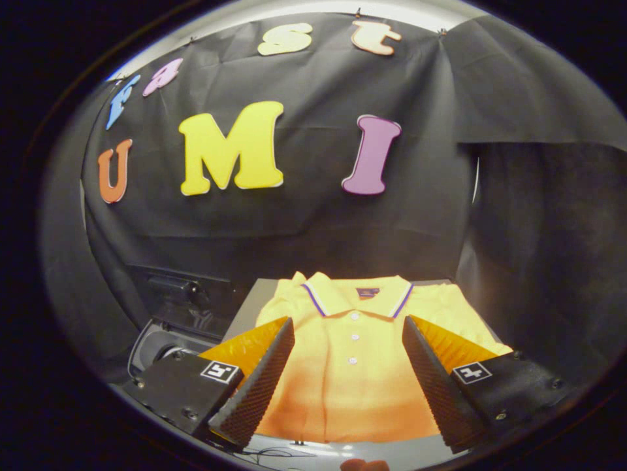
Give me the difference in range between the yellow polo shirt at (350,327) and the point at (326,368), the first being farther. I need it in centimetres. Use a full sentence.
Subtracting the depth of the point at (326,368) from that of the yellow polo shirt at (350,327) gives 6.2 cm.
Give me the difference in range between the point at (430,301) and the point at (383,371), the first being farther. I need it in centimetres. Use a full sentence.
Subtracting the depth of the point at (383,371) from that of the point at (430,301) gives 11.2 cm.
Give me the difference in range between the point at (219,122) and the point at (507,159), the first being farther. I need it in centimetres. Use a full sentence.
Subtracting the depth of the point at (507,159) from that of the point at (219,122) gives 18.4 cm.
Give me the difference in range between the point at (302,232) and the point at (245,358), the first being farther. I need it in centimetres. Use a full sentence.
Subtracting the depth of the point at (245,358) from that of the point at (302,232) gives 60.3 cm.
